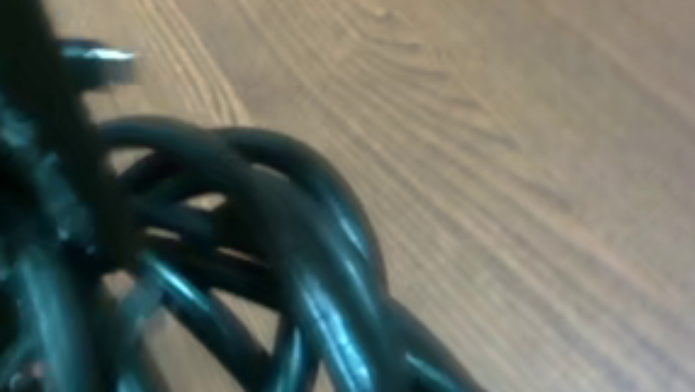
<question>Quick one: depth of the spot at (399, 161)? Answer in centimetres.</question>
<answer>47.6cm, roughly.</answer>
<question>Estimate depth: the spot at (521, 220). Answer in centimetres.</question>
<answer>Roughly 45.1cm from the viewpoint.</answer>
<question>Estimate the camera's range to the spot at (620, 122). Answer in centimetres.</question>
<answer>Estimated at 48.7cm.</answer>
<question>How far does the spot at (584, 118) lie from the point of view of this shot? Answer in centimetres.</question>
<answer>49.1cm from the camera.</answer>
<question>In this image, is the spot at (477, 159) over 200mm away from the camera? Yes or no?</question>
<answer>yes</answer>
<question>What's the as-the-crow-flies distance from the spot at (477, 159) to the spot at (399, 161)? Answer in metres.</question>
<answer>Roughly 0.044m.</answer>
